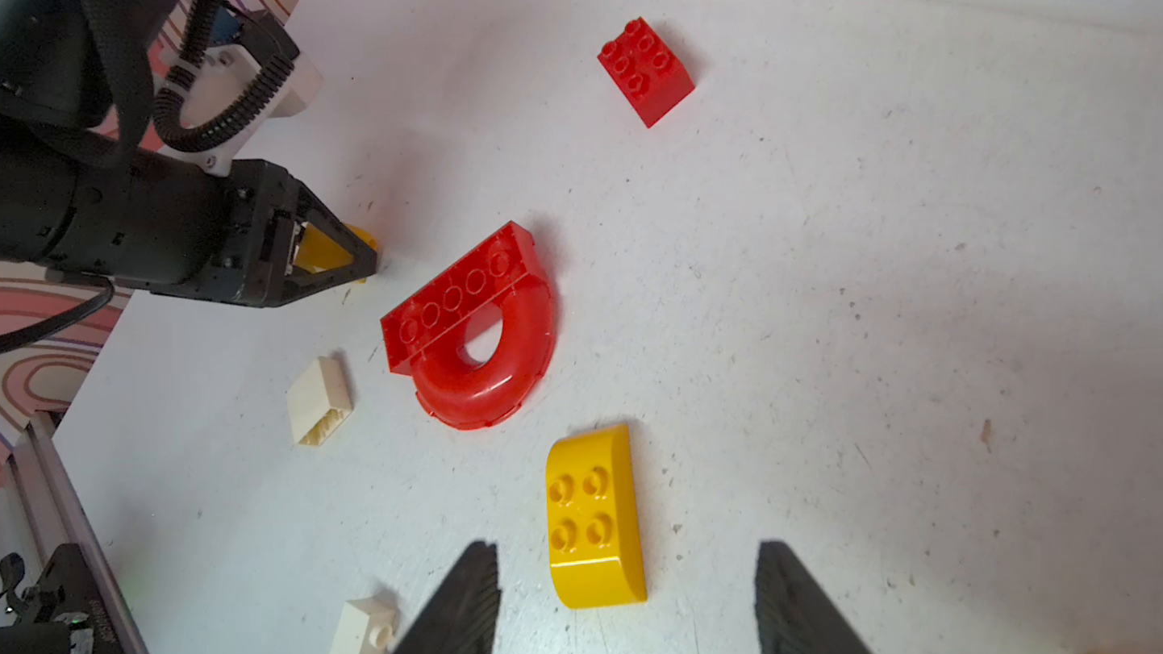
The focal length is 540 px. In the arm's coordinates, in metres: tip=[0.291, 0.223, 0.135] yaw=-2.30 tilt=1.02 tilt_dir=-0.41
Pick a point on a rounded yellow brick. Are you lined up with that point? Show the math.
Rounded yellow brick: at (594, 501)
Going straight down, the gripper lands at: (778, 570)
Offset right in the image ≈ -0.066 m
Offset up in the image ≈ 0.021 m
Image right, in the arm's axes = (cos(yaw), sin(yaw)) = (cos(-2.30), sin(-2.30)) = (-0.666, -0.746)
Image up, in the arm's axes = (-sin(yaw), cos(yaw)) = (0.746, -0.666)
Move = offset right * image right + offset up * image up = -0.066 * (-0.666, -0.746) + 0.021 * (0.746, -0.666) = (0.060, 0.035) m
Target = tip + move = (0.291, 0.223) + (0.060, 0.035) = (0.351, 0.258) m
Length of the move = sqrt(0.060^2 + 0.035^2) = 0.069 m
Lined up (within 0.02 m)? 0.069 >= 0.02, so no
